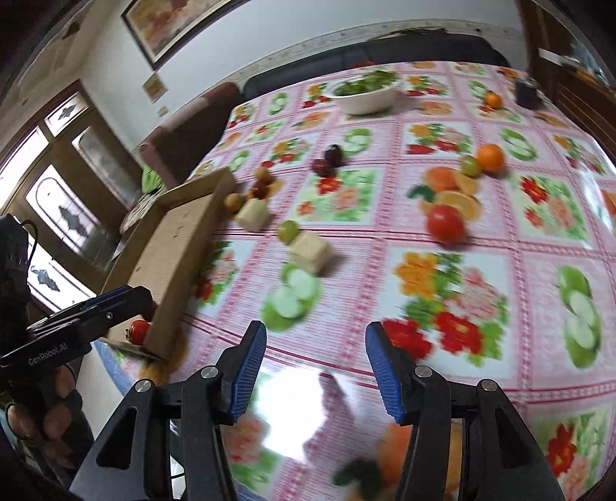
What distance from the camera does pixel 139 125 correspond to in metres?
1.987

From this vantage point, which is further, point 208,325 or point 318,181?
point 318,181

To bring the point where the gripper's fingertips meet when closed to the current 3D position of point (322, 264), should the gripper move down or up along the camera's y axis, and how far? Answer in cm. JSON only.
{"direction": "up", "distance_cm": 3.7}

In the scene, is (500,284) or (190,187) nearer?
(500,284)

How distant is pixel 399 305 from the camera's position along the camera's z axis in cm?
16.0

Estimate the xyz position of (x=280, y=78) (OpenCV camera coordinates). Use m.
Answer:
(-0.231, -1.285, 1.244)

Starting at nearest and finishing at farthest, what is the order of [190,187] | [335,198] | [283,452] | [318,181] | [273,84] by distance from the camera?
[283,452] → [335,198] → [318,181] → [190,187] → [273,84]

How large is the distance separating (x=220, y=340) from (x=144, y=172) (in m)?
2.891

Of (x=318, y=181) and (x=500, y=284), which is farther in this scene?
(x=318, y=181)

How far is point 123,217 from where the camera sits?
237.7cm

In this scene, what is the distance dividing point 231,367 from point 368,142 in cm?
33.1

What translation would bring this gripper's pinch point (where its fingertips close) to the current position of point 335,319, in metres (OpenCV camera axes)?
(0.015, 0.003, 0.043)

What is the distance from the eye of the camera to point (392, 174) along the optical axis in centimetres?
24.9

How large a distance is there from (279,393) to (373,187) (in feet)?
0.726

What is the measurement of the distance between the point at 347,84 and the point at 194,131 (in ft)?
4.462

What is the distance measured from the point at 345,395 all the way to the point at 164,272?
0.287m

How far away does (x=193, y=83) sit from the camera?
152.5 centimetres

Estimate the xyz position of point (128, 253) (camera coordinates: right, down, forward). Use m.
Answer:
(-0.336, -0.021, 0.330)

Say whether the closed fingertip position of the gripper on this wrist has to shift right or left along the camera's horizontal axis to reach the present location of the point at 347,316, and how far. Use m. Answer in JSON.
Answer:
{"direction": "right", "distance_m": 0.023}

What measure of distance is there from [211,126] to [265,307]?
1709 mm

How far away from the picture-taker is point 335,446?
112mm

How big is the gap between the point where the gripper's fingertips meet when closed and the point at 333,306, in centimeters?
5.2

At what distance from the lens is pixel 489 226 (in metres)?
0.167

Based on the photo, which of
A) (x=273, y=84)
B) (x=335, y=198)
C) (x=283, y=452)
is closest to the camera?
(x=283, y=452)

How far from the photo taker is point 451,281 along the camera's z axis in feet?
0.508

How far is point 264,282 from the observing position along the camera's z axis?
0.220 metres

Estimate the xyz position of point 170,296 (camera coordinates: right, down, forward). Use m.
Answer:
(-0.148, 0.032, 0.210)
